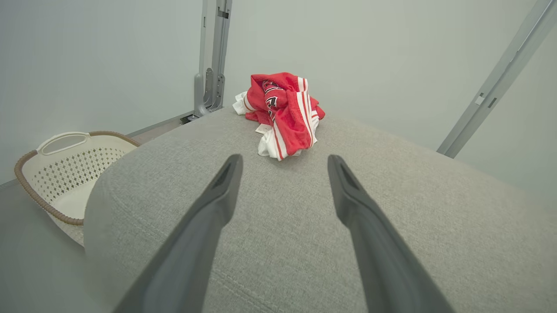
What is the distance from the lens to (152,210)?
0.204 metres

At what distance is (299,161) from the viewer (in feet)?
1.003

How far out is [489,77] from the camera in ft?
1.967

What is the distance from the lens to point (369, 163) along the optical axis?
34.0 cm

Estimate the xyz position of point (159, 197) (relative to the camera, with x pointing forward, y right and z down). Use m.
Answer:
(0.215, -0.122, 0.048)

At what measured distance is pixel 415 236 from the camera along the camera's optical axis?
240mm

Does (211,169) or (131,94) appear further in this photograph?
(131,94)

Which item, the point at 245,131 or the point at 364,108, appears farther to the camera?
the point at 364,108

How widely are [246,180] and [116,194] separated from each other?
0.135m

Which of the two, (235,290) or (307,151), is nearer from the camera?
(235,290)

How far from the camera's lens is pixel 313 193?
262 mm

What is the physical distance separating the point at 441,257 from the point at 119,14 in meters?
0.763

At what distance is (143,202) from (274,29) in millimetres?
754

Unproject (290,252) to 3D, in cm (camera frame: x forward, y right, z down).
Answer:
(20.3, 1.2, 9.8)

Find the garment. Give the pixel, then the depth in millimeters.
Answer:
(283, 113), 315 millimeters

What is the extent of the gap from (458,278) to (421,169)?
19.4 centimetres

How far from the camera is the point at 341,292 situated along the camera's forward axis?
184 mm

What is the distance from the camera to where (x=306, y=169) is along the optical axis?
0.971 feet
